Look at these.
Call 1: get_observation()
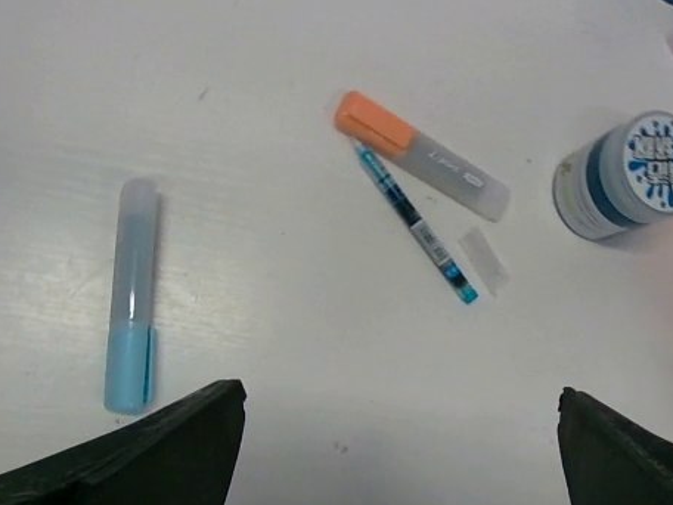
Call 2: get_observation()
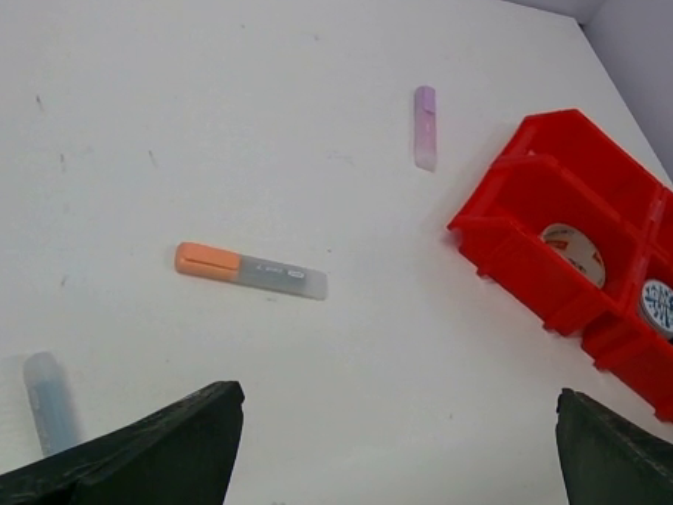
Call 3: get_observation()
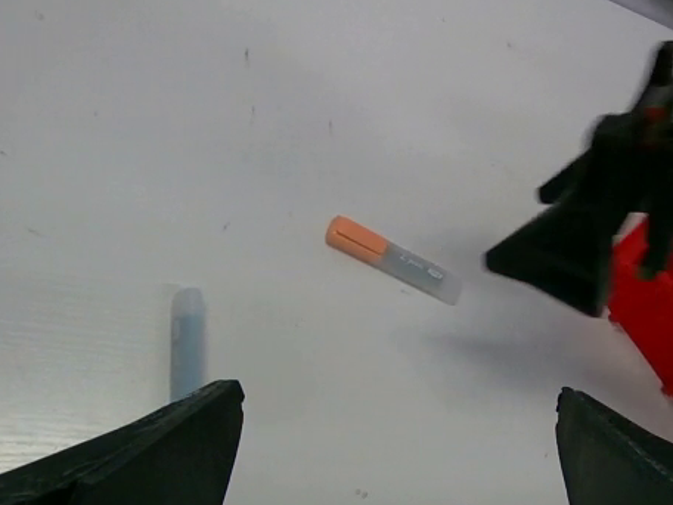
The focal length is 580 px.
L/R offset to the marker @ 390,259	Left by 1.9 cm
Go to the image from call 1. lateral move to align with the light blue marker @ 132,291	Left by 13.8 cm
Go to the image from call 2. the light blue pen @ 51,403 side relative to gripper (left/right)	Left
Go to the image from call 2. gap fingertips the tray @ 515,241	41.0 cm
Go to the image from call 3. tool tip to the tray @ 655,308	42.8 cm
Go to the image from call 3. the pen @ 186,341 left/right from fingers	Left by 14.5 cm
